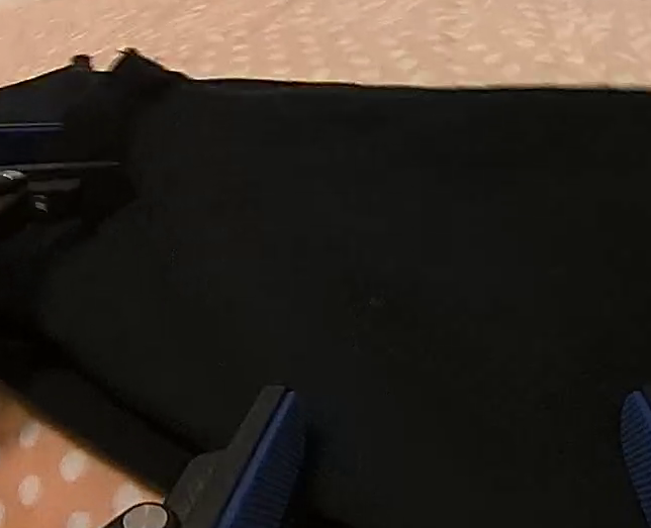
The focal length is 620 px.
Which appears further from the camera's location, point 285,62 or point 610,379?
point 285,62

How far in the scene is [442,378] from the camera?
0.133m

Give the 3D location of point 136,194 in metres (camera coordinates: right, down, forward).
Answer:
(-0.065, -0.023, 0.205)

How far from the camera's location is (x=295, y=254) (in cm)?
16.9

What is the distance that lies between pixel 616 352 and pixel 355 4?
0.990 feet

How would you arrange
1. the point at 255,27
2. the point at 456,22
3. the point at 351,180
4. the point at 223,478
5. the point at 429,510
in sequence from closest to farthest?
1. the point at 223,478
2. the point at 429,510
3. the point at 351,180
4. the point at 456,22
5. the point at 255,27

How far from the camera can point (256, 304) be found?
162 mm

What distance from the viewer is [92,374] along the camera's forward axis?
0.562 feet

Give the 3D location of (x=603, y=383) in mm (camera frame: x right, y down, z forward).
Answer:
(57, 26, 119)

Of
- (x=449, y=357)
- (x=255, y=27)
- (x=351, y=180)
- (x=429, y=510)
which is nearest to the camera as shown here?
(x=429, y=510)

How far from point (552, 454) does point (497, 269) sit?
0.162 ft

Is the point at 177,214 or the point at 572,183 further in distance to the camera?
the point at 177,214

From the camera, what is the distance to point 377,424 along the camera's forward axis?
13.0 cm

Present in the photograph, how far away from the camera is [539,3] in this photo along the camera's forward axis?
0.313m

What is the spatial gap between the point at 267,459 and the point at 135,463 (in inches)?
3.01

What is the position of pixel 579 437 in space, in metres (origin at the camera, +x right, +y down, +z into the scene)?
(0.050, 0.036, 0.114)

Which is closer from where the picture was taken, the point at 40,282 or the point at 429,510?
the point at 429,510

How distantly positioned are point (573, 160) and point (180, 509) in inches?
5.26

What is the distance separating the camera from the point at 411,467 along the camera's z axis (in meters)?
0.122

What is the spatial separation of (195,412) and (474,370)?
67 millimetres

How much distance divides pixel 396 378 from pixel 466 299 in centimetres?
2.6

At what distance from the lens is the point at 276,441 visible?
0.340 feet

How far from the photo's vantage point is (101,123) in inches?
9.09
